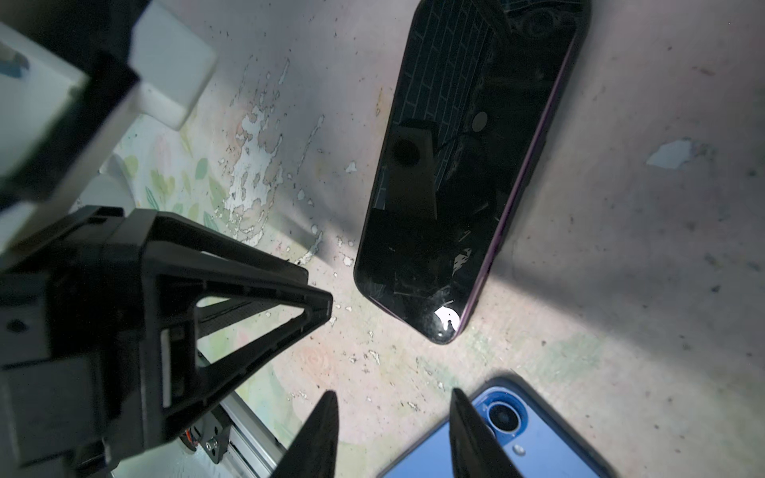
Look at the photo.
how far is the dark phone case at (x=508, y=381) in front of gripper along the direction its pointing
No need to be exact. Write numbers in words.
Three centimetres
how far is the dark phone case at (x=508, y=381) off the gripper centerline, left or right? No need to be exact. Write numbers in words.
Six centimetres to the right
